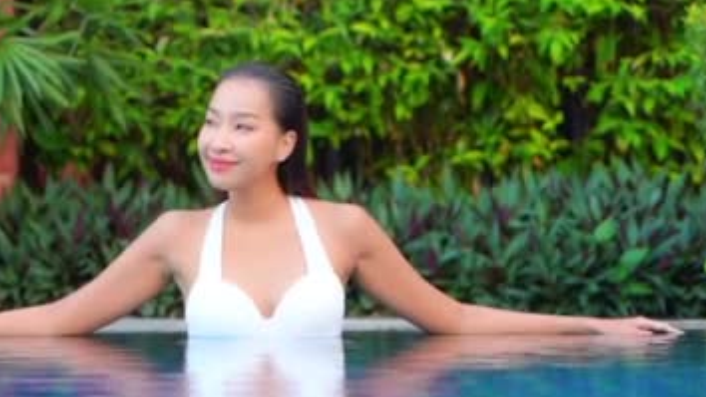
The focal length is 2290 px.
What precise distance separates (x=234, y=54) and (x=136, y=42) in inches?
22.2

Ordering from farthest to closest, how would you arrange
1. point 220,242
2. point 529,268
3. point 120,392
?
point 529,268
point 220,242
point 120,392

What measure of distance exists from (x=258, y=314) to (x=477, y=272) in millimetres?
3437

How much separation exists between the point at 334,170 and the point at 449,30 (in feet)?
3.15

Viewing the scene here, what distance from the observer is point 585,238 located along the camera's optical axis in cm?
1002

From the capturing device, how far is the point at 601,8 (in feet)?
36.2

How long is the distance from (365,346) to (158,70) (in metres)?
4.62

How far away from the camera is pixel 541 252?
998 centimetres

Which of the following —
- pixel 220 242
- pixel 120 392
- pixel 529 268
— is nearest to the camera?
pixel 120 392

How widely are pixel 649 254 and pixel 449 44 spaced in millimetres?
1891

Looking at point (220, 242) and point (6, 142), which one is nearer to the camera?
point (220, 242)

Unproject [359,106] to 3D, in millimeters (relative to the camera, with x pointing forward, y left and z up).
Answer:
(11300, -34, 453)

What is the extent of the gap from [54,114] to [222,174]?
484cm

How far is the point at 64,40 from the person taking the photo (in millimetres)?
10524

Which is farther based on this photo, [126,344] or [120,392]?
[126,344]

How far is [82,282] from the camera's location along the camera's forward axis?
10363 mm

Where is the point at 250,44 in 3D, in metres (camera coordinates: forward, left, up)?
(11.16, 0.50, 0.75)

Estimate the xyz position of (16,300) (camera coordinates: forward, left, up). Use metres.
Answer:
(10.26, 1.51, -0.46)

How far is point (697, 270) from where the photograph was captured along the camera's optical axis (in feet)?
33.2

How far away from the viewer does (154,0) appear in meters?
11.1

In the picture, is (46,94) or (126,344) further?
(46,94)

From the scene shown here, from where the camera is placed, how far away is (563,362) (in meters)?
5.94

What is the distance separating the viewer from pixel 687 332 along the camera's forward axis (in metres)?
8.01
